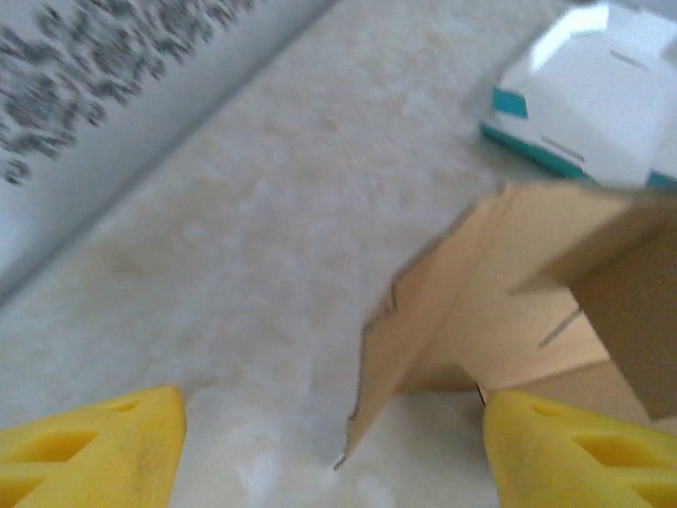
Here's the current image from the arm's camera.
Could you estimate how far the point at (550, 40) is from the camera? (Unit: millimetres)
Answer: 418 mm.
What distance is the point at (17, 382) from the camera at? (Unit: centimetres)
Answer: 21 cm.
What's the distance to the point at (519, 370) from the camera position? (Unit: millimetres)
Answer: About 210 mm.
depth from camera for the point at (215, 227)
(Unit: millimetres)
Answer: Depth: 272 mm.
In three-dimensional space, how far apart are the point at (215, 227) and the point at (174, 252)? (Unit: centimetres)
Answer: Around 3 cm.
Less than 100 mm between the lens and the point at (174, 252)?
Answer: Nope
